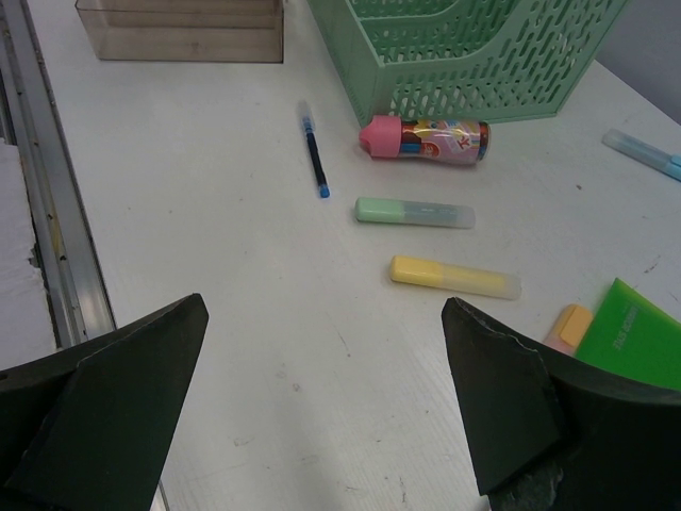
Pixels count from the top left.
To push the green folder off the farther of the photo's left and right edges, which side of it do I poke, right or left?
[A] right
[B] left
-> [A]
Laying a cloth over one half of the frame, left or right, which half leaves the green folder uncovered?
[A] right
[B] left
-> [B]
